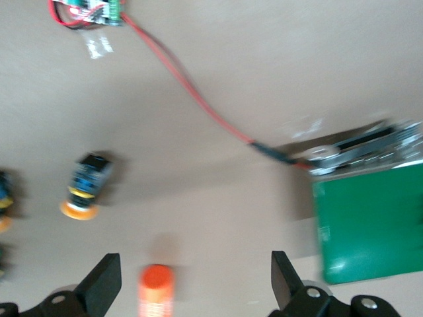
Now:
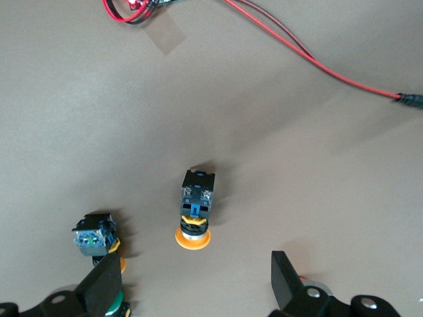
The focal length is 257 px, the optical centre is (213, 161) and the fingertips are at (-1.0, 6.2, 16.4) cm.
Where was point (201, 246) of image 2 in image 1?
[84, 218]
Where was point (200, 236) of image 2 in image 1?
[84, 208]
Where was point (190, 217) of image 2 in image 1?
[79, 190]
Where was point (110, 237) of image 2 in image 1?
[1, 193]
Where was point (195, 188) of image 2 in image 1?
[90, 168]
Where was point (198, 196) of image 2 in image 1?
[91, 175]
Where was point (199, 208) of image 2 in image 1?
[89, 184]
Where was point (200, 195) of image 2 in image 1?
[93, 174]
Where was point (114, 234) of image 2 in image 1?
[8, 192]
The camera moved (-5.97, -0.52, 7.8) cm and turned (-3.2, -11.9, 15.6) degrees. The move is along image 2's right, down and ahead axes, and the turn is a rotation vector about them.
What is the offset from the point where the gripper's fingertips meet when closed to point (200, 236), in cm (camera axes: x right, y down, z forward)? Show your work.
Match in image 1: (84, 208)
Lens distortion: small
Without the rotation = (84, 208) rotated by (3.2, 11.9, -15.6) degrees = (159, 214)
Shift in x = 159 - 200 = -41 px
Pixels from centre = 159 - 213 = -54 px
Depth = (focal length * move right - pixels from centre * move ahead) / shift = (257 * (-5.97) - (-54) * 7.8) / (-41) = (-1534.29 - (-421.2)) / (-41) = -1113.09 / (-41) = 27.1 cm
Right of the camera = (x - centre x) * depth / focal length = (200 - 213) * 27.1 / 257 = -1.4 cm
Down from the camera = (y - centre y) * depth / focal length = (236 - 161) * 27.1 / 257 = 7.9 cm
From the fingertips = (right, down, depth) - fingertips = (-1.4, 7.9, 27.1) - (-1.0, 6.2, 16.4) = (-0.4, 1.7, 10.7) cm
Between the fingers? no
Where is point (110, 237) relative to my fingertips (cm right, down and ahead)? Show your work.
Match in image 1: (1, 193)
Lens distortion: small
Without the rotation = (1, 193) rotated by (3.2, 11.9, -15.6) degrees = (91, 217)
Shift in y = 217 - 237 = -20 px
Pixels from centre = 217 - 161 = 56 px
Depth = (focal length * move down - pixels from centre * move ahead) / shift = (257 * (-0.52) - 56 * 7.8) / (-20) = (-133.64 - 436.8) / (-20) = -570.44 / (-20) = 28.5 cm
Right of the camera = (x - centre x) * depth / focal length = (110 - 213) * 28.5 / 257 = -11.4 cm
Down from the camera = (y - centre y) * depth / focal length = (237 - 161) * 28.5 / 257 = 8.4 cm
From the fingertips = (right, down, depth) - fingertips = (-11.4, 8.4, 28.5) - (-1.0, 6.2, 16.4) = (-10.4, 2.2, 12.1) cm
Between the fingers? no
